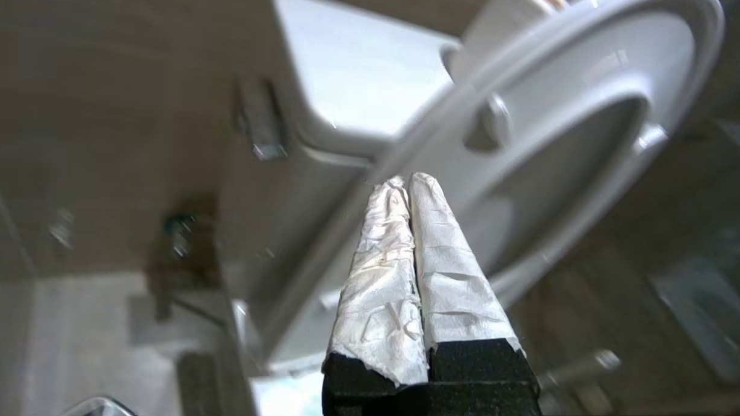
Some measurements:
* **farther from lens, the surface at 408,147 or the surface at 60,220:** the surface at 60,220
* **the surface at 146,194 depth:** 0.651 meters
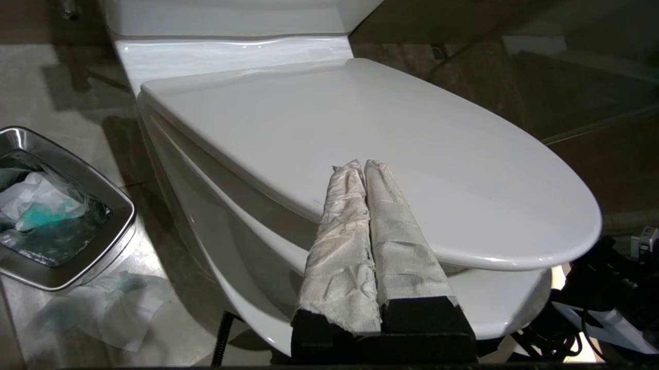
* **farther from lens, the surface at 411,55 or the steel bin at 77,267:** the surface at 411,55
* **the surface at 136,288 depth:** 0.754 meters
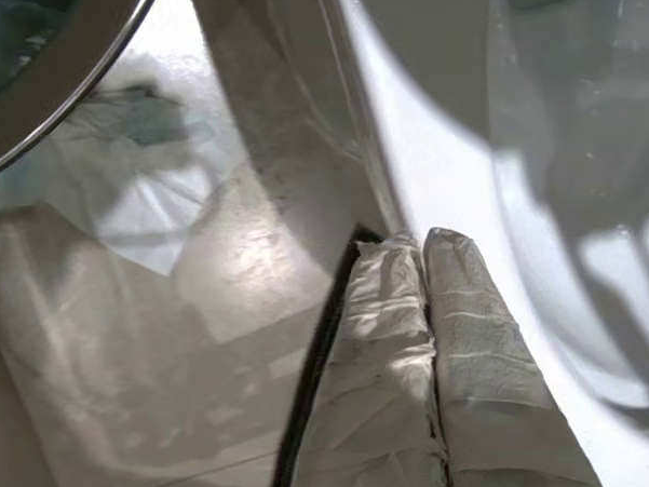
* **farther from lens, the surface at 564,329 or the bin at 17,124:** the surface at 564,329
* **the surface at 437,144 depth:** 0.289 meters
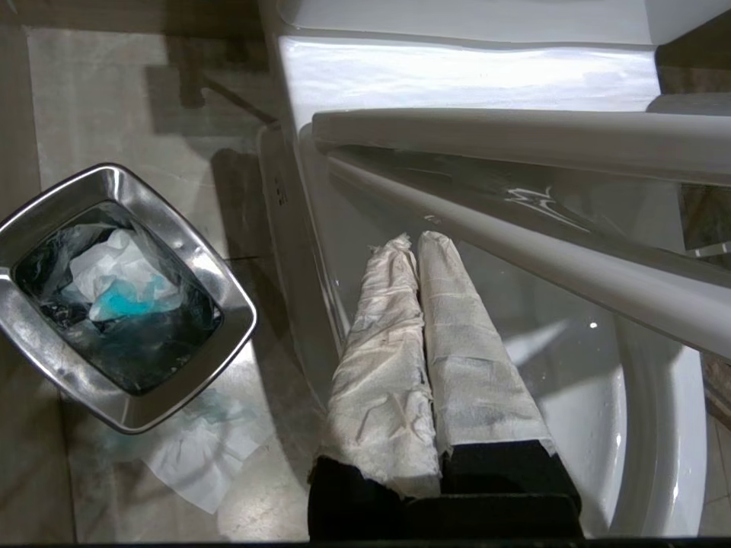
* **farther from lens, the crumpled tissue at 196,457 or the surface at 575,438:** the crumpled tissue at 196,457
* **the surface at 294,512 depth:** 0.744 meters
